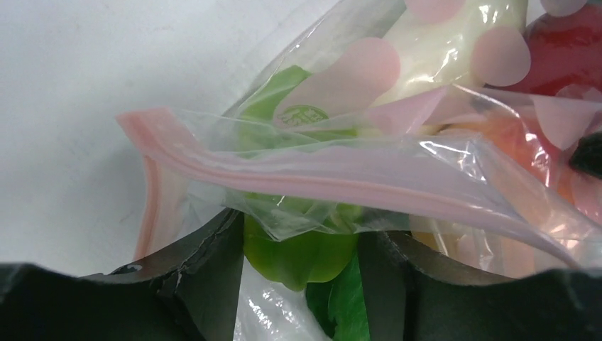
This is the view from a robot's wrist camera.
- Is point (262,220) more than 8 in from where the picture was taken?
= no
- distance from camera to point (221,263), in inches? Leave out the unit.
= 3.9
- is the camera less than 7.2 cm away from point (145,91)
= no
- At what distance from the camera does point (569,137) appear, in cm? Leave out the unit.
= 12.4
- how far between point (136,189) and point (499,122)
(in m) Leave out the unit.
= 0.170
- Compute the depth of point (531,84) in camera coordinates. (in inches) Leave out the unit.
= 5.9
